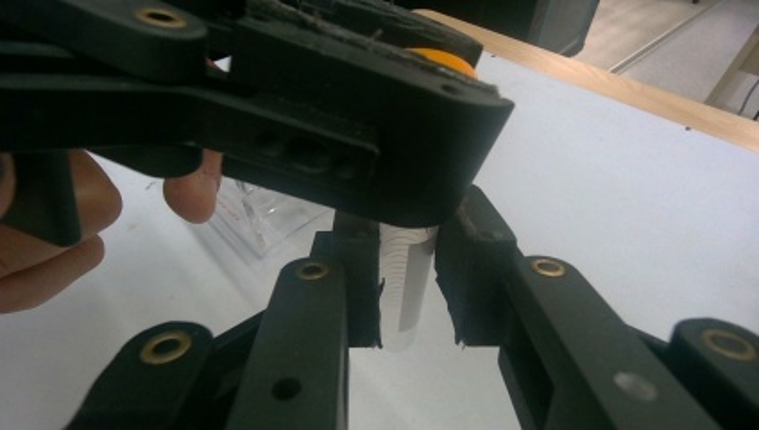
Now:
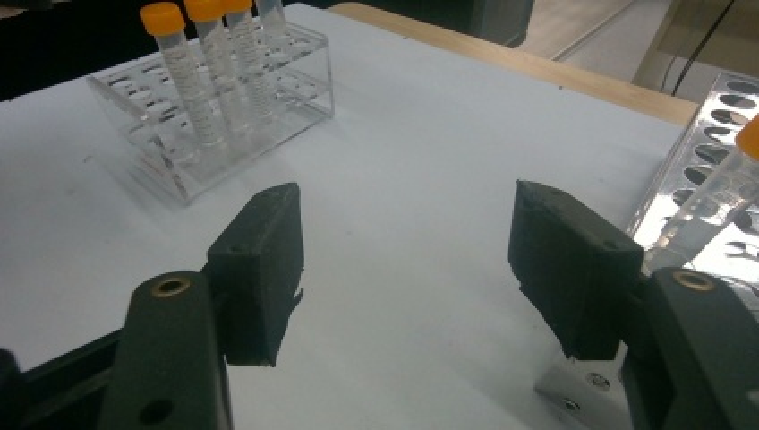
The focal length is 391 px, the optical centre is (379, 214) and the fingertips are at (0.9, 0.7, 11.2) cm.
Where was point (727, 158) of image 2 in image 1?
out of view
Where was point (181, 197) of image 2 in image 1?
[258, 247]
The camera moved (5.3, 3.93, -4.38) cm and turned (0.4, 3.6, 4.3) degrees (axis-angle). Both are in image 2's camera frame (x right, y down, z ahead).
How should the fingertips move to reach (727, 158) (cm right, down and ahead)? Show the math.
Same point in image 1: out of view, so can't triangulate
Depth by eye ≈ 14.1 cm
Right of the camera ≈ 12.7 cm
Down from the camera ≈ -2.1 cm
Offset = (right, down, depth) - fingertips = (12.7, -2.1, 14.1) - (0.9, 0.7, 11.2) = (11.8, -2.8, 2.9) cm
If I closed now, would that point be between the fingertips? no
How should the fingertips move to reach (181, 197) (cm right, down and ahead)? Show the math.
Same point in image 1: (258, 247)
Lens distortion: small
Corrected for the turn = (258, 247) rotated by (-0.4, -3.6, -4.3) degrees = (233, 261)
Disparity in y = 261 - 197 = 64 px
Pixels from centre = 261 - 214 = 47 px
Depth = (focal length · move down - pixels from centre · move ahead) / disparity = (391 · 3.93 - 47 · (-4.38)) / 64 = (1536.63 - (-205.86)) / 64 = 1742.49 / 64 = 27.2 cm
Right of the camera = (x - centre x) · depth / focal length = (181 - 379) · 27.2 / 391 = -13.8 cm
Down from the camera = (y - centre y) · depth / focal length = (197 - 214) · 27.2 / 391 = -1.2 cm
Offset = (right, down, depth) - fingertips = (-13.8, -1.2, 27.2) - (0.9, 0.7, 11.2) = (-14.7, -1.9, 16.0) cm
If I closed now, would that point be between the fingertips? no
